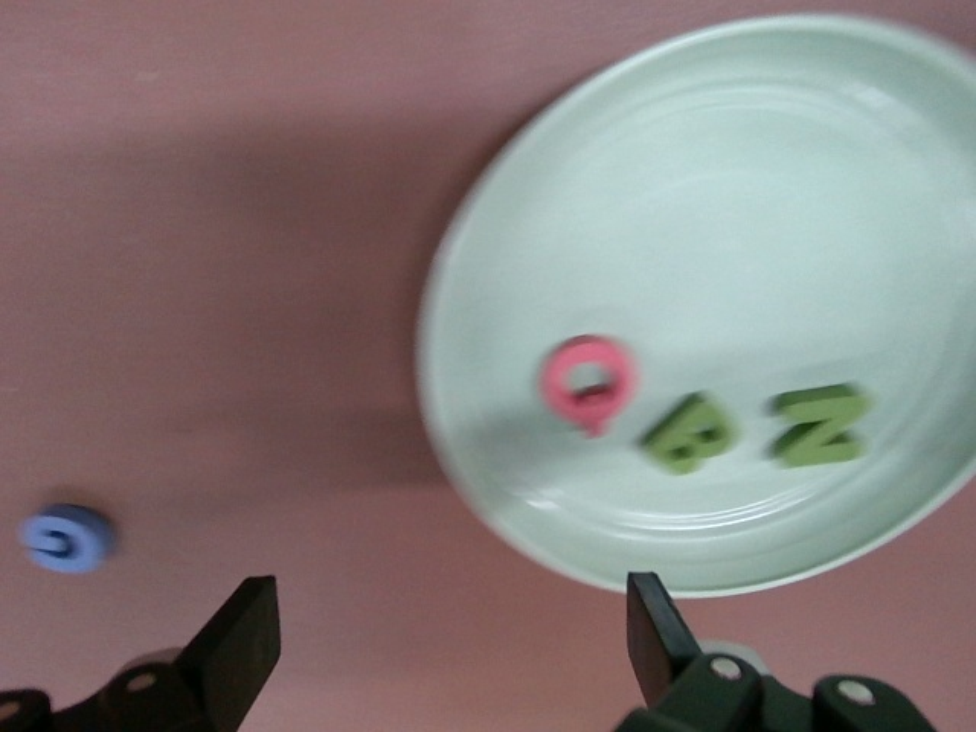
- If the image gets a direction arrow showing which way the gripper must move to reach the green letter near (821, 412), does it point left or right?
= right
- Suppose a camera move to centre the green letter is too large. Which side of centre will the green letter end up on, left or right?
= left
